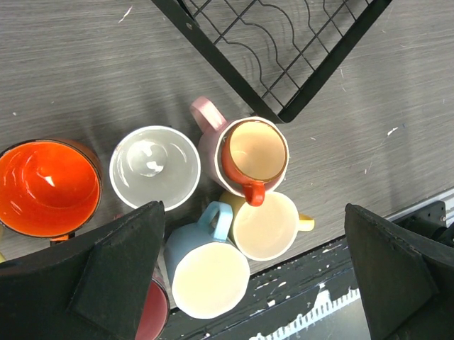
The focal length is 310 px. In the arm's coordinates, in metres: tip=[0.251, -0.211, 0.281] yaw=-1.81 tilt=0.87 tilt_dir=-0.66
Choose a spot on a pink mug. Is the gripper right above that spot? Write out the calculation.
Pink mug: pixel (216, 127)
Where the gripper would land: (180, 174)
Gap right in the image ~ 0.034 m
Gap up in the image ~ 0.046 m
Image right, in the arm's axes = (cos(yaw), sin(yaw)) = (cos(-1.81), sin(-1.81)) = (-0.237, -0.972)
Image up, in the arm's axes = (-sin(yaw), cos(yaw)) = (0.972, -0.237)
Move = gap right * image right + gap up * image up = 0.034 * (-0.237, -0.972) + 0.046 * (0.972, -0.237) = (0.037, -0.044) m
New position = tip + move = (0.251, -0.211) + (0.037, -0.044) = (0.288, -0.255) m
Distance to move = sqrt(0.037**2 + (-0.044)**2) = 0.057 m
Lined up (within 0.02 m)? 0.057 >= 0.02, so no
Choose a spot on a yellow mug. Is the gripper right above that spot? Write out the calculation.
Yellow mug: pixel (268, 223)
Where the gripper would land: (180, 174)
Gap right in the image ~ 0.096 m
Gap up in the image ~ -0.060 m
Image right, in the arm's axes = (cos(yaw), sin(yaw)) = (cos(-1.81), sin(-1.81)) = (-0.237, -0.972)
Image up, in the arm's axes = (-sin(yaw), cos(yaw)) = (0.972, -0.237)
Move = gap right * image right + gap up * image up = 0.096 * (-0.237, -0.972) + (-0.060) * (0.972, -0.237) = (-0.081, -0.079) m
New position = tip + move = (0.251, -0.211) + (-0.081, -0.079) = (0.170, -0.290) m
Distance to move = sqrt((-0.081)**2 + (-0.079)**2) = 0.113 m
Lined up (within 0.02 m)? 0.113 >= 0.02, so no
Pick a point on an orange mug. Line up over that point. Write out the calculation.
Orange mug: pixel (42, 185)
Where the gripper would land: (180, 174)
Gap right in the image ~ -0.131 m
Gap up in the image ~ -0.015 m
Image right, in the arm's axes = (cos(yaw), sin(yaw)) = (cos(-1.81), sin(-1.81)) = (-0.237, -0.972)
Image up, in the arm's axes = (-sin(yaw), cos(yaw)) = (0.972, -0.237)
Move = gap right * image right + gap up * image up = -0.131 * (-0.237, -0.972) + (-0.015) * (0.972, -0.237) = (0.016, 0.131) m
New position = tip + move = (0.251, -0.211) + (0.016, 0.131) = (0.267, -0.080) m
Distance to move = sqrt(0.016**2 + 0.131**2) = 0.132 m
Lined up before the move (within 0.02 m)? 0.132 >= 0.02, so no
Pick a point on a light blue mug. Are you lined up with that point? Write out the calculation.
Light blue mug: pixel (205, 262)
Where the gripper would land: (180, 174)
Gap right in the image ~ 0.020 m
Gap up in the image ~ -0.090 m
Image right, in the arm's axes = (cos(yaw), sin(yaw)) = (cos(-1.81), sin(-1.81)) = (-0.237, -0.972)
Image up, in the arm's axes = (-sin(yaw), cos(yaw)) = (0.972, -0.237)
Move = gap right * image right + gap up * image up = 0.020 * (-0.237, -0.972) + (-0.090) * (0.972, -0.237) = (-0.092, 0.002) m
New position = tip + move = (0.251, -0.211) + (-0.092, 0.002) = (0.159, -0.209) m
Distance to move = sqrt((-0.092)**2 + 0.002**2) = 0.092 m
Lined up (within 0.02 m)? 0.092 >= 0.02, so no
